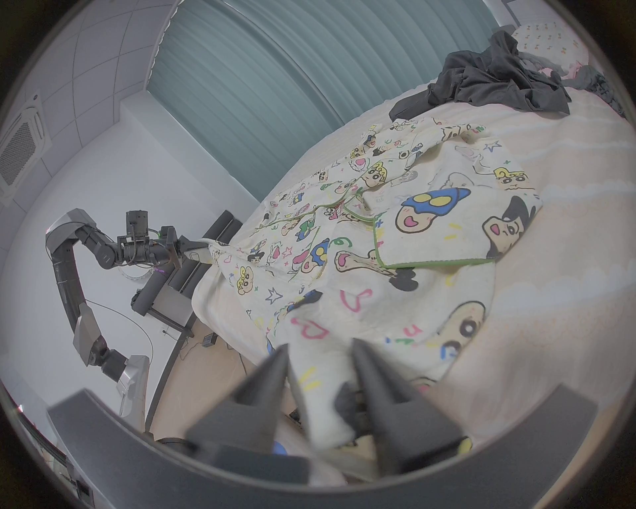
- Camera-to-spot at (359, 245) range (millimeters)?
- 142 mm
- Quick sanity check: the spot at (291, 102) more than 2000 mm out from the camera?
- no
- Say whether the spot at (192, 276) sits closer to the lens than the spot at (304, 160) does.
- no
- By what amount is the spot at (437, 173) deeper than the spot at (425, 194) (millimeters)?
- 34 mm
